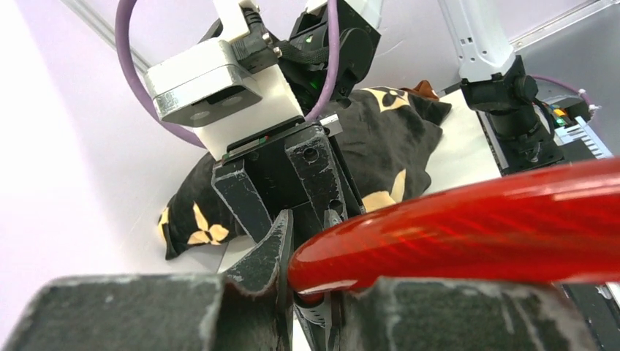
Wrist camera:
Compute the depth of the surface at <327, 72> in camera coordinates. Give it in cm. 24.7 centimeters
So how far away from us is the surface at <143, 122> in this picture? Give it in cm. 85.4 centimeters
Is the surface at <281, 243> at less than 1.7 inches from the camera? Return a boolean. False
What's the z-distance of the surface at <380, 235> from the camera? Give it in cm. 5.4 centimeters
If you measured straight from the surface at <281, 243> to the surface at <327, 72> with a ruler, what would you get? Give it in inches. 7.1 inches
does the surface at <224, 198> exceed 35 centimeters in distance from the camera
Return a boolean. False
